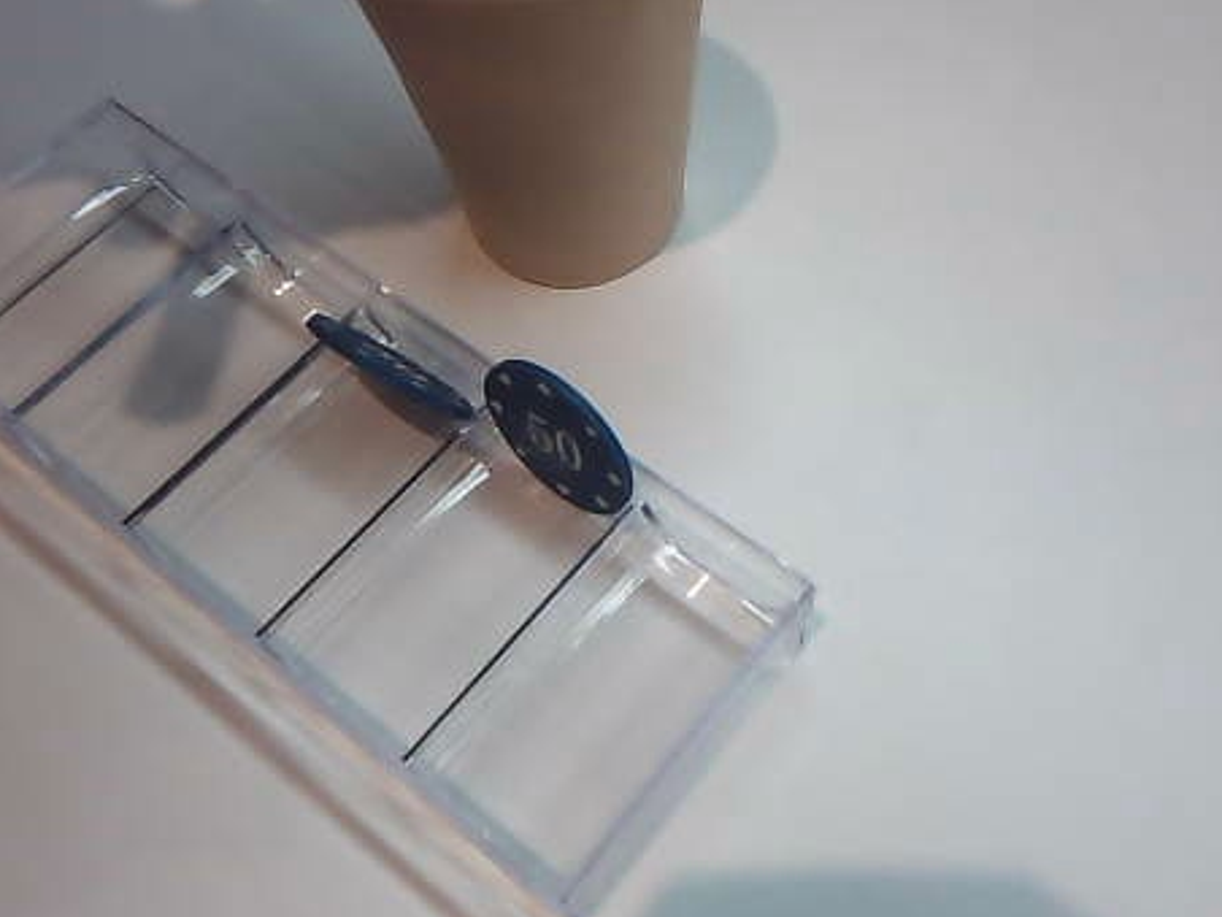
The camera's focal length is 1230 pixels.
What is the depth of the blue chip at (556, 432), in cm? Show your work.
Real size ≈ 3.7 cm
Endpoints: (493, 369), (627, 503)
Apparent size = √((627 − 493)² + (503 − 369)²) = 190 px
Depth = focal length × real size / apparent size = 1230 × 3.7 / 190 = 24.0 cm
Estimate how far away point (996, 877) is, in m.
0.226
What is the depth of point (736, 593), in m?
0.253
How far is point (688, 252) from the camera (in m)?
0.293
